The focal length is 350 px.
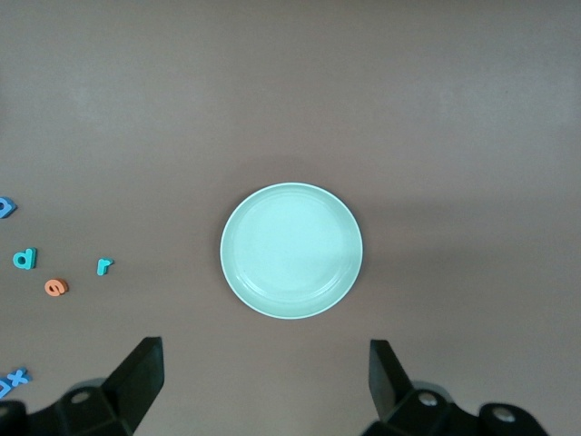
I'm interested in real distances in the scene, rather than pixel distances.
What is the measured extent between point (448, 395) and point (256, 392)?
31.3 centimetres

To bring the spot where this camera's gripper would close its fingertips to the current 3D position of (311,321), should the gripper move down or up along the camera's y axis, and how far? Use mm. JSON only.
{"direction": "down", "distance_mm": 95}

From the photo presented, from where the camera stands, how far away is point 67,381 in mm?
540

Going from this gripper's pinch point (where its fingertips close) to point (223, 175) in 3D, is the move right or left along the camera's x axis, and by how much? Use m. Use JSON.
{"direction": "left", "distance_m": 0.084}

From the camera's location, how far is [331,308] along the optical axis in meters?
0.53

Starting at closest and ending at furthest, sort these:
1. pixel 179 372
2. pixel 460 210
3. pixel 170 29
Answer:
pixel 170 29
pixel 460 210
pixel 179 372

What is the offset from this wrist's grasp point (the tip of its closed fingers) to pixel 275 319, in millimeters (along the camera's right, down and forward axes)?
(-15, 92, 369)

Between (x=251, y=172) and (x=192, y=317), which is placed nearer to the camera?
(x=251, y=172)

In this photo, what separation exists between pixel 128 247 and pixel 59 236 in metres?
0.10

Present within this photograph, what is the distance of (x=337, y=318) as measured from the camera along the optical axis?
0.54 m

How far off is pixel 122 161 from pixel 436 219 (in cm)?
45.0

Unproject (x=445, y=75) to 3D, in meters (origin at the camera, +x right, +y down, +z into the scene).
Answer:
(0.206, -0.194, 0.472)

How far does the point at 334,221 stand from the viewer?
1.632ft

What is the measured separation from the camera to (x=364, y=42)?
1.505ft

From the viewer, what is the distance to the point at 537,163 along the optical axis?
1.648 ft

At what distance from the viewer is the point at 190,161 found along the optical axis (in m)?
0.48

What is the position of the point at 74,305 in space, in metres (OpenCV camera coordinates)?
(-0.323, 0.128, 0.515)

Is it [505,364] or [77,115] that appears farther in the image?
[505,364]

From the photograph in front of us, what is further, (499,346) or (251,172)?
(499,346)

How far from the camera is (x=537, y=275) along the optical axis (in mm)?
536

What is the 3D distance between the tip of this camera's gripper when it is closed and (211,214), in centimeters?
35.5

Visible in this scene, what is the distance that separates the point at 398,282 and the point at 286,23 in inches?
15.47

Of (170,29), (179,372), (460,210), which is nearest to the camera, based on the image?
(170,29)

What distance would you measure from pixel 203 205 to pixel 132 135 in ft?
0.43

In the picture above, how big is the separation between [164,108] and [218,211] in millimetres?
154

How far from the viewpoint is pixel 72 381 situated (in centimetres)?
54.0

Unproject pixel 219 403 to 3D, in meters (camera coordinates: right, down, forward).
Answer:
(-0.118, 0.295, 0.559)
